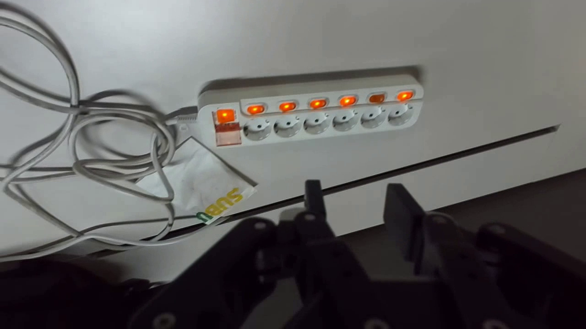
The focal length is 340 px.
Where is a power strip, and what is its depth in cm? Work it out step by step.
Pixel: (311, 112)
Edges: (197, 120), (422, 101)
Size in pixels = √((422 - 197)² + (120 - 101)²) = 226 px
Physical size ≈ 31.7 cm
Distance = focal length · physical size / size in pixels = 340 · 31.7 / 226 = 47.7 cm
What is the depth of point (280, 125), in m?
0.483
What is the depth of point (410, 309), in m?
0.085
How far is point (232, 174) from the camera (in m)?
0.551
